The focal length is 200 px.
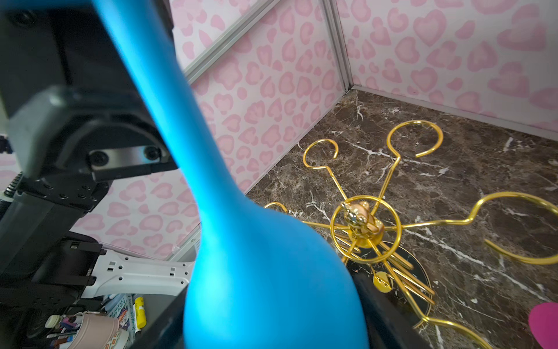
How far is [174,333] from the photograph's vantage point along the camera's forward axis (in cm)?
7.7

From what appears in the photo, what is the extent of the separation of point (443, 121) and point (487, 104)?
0.284ft

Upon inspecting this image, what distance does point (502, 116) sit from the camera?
46.9cm

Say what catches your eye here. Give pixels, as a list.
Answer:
- glass (272, 272)

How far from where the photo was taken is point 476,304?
1.079 feet

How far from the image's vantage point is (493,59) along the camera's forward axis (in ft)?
1.359

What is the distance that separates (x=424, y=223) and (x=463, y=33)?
397mm

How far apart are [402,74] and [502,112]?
0.832 ft

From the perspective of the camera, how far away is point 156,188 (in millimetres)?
640

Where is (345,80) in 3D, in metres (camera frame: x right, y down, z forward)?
(0.277, -0.361, 0.790)

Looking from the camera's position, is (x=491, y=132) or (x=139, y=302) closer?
(x=491, y=132)

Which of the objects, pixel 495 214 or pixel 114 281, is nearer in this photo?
pixel 114 281

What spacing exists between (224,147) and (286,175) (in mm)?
242

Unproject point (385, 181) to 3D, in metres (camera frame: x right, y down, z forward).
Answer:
(0.284, 0.014, 0.514)

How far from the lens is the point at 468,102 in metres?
0.510

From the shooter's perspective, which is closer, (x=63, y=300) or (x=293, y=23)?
(x=63, y=300)

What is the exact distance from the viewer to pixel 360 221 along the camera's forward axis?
171 mm

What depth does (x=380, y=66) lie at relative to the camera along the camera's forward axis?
64.7cm
